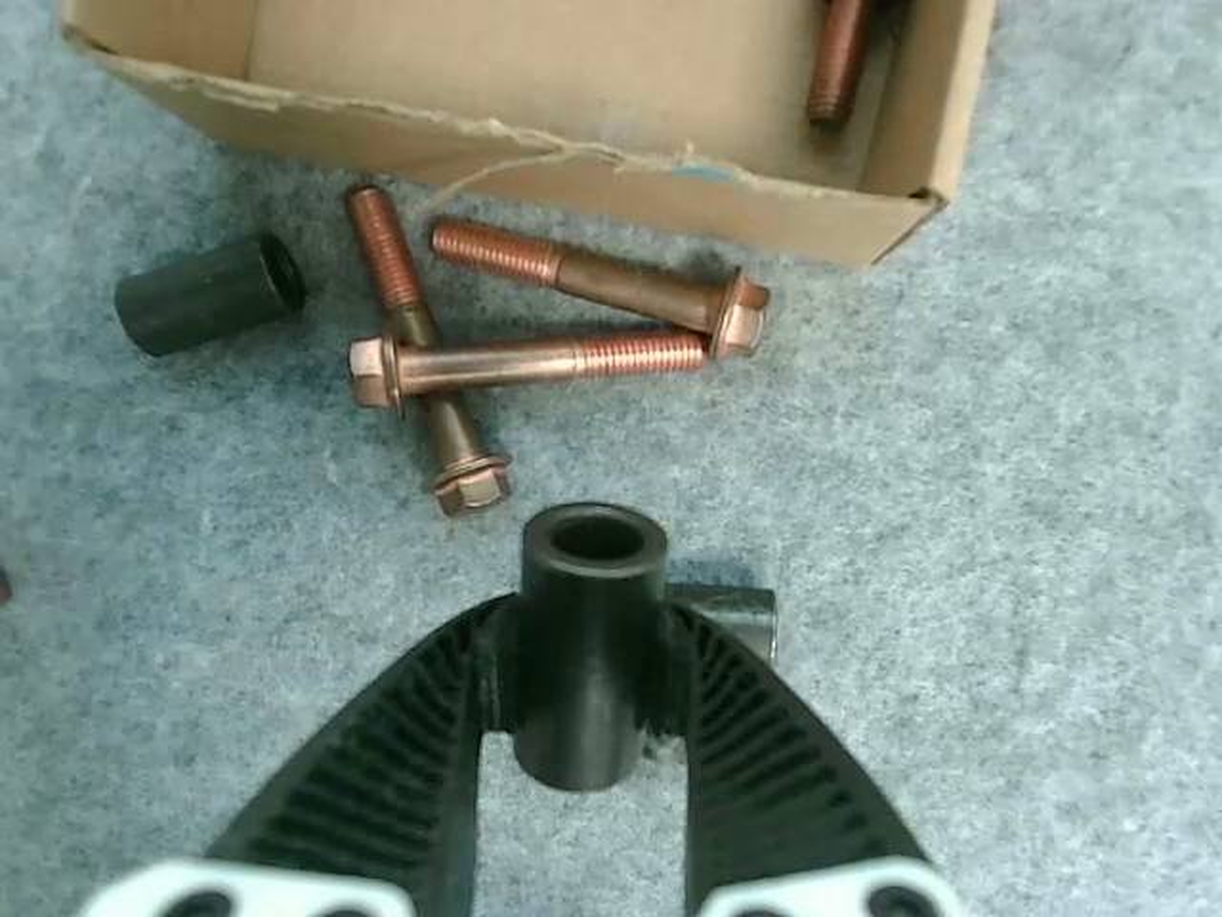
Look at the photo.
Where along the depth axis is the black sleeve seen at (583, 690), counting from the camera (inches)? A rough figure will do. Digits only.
4
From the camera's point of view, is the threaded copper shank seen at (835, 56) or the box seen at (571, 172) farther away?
threaded copper shank
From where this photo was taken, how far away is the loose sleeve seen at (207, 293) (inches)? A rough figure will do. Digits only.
7
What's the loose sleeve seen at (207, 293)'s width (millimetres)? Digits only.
18
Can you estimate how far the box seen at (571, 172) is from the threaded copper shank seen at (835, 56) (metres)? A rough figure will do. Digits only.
0.07
